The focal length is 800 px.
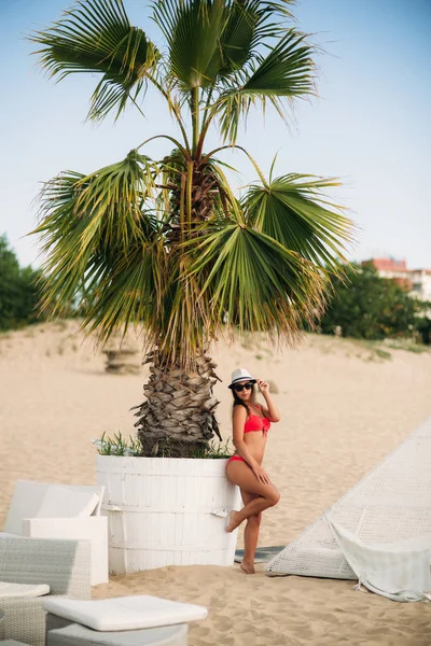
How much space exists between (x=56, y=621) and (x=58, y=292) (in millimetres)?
2959

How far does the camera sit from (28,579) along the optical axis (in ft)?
12.6

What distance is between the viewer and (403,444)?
572cm

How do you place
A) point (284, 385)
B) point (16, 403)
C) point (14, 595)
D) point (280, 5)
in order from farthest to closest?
point (284, 385)
point (16, 403)
point (280, 5)
point (14, 595)

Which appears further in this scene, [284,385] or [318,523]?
[284,385]

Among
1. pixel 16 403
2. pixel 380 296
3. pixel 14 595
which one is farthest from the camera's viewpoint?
pixel 380 296

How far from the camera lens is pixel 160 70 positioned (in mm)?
6129

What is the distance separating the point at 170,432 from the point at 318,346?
24.7 metres

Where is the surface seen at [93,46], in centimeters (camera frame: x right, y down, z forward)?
(-92, -208, 604)

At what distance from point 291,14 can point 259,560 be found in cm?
426

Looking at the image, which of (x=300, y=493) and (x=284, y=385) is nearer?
(x=300, y=493)

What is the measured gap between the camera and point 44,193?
19.1 feet

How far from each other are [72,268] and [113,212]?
491mm

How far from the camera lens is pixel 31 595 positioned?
3.60 m

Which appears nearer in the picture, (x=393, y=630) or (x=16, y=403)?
(x=393, y=630)

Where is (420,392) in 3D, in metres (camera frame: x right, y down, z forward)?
(6.71, 2.27, 26.20)

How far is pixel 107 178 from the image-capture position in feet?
18.3

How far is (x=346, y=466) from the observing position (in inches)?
511

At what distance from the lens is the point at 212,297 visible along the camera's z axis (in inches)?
216

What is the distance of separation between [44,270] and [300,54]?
2.55 m

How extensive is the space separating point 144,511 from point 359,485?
1534 millimetres

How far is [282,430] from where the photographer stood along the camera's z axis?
17.5m

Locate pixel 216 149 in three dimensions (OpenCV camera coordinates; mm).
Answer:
(4, -1333, 6137)
